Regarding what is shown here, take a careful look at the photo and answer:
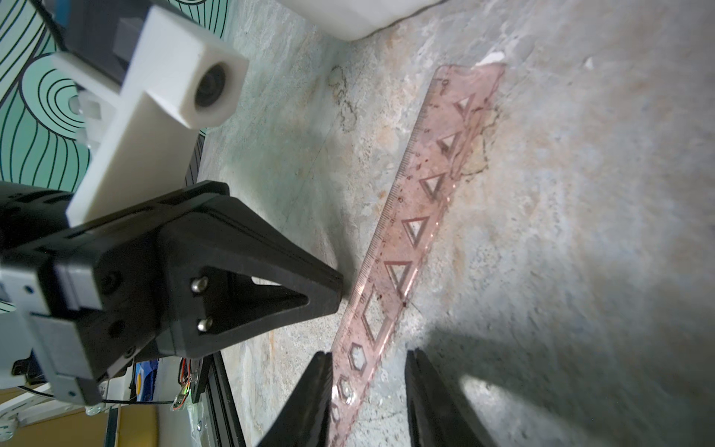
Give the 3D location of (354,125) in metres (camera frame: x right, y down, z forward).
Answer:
(-0.005, -0.049, 0.140)

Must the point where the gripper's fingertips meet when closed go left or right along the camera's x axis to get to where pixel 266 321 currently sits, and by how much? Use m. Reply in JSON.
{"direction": "left", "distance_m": 0.049}

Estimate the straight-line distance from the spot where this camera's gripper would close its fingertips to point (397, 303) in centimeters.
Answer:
2.6

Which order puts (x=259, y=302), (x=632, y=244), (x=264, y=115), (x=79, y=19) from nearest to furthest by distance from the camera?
(x=632, y=244), (x=79, y=19), (x=259, y=302), (x=264, y=115)

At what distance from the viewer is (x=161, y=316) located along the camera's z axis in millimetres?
115

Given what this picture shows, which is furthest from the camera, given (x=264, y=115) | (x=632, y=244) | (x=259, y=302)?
(x=264, y=115)

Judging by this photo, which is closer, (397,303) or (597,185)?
(597,185)

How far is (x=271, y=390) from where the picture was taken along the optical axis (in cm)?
18.6

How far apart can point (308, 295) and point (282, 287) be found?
2.2 cm

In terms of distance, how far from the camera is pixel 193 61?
80 millimetres

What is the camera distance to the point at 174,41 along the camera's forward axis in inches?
3.16

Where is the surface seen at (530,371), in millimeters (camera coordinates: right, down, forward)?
(49, 41, 73)

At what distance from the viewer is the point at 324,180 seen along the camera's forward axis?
0.157 meters

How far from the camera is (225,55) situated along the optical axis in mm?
86

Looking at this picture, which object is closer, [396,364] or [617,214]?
[617,214]

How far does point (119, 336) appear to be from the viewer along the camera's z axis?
0.100 m

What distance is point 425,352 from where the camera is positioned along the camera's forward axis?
9.8cm

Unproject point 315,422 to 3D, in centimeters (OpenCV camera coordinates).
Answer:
(-1.5, 5.6, 7.5)

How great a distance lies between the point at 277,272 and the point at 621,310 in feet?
0.383

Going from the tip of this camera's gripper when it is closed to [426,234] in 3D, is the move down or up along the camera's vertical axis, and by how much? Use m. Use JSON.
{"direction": "up", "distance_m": 0.045}

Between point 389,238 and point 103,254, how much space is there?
0.343ft

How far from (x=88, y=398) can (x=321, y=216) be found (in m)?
0.121

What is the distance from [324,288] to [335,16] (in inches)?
5.18

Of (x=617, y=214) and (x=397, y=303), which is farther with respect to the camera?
(x=397, y=303)

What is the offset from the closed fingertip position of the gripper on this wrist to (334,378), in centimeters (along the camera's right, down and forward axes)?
(-1.6, 2.9, 4.0)

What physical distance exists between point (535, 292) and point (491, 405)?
0.037m

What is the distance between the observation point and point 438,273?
97mm
